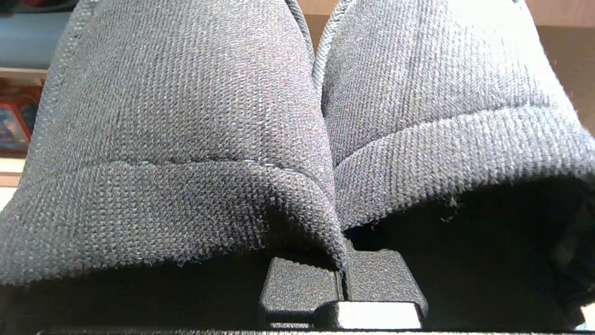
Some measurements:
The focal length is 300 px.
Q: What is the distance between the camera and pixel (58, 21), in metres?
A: 0.799 m
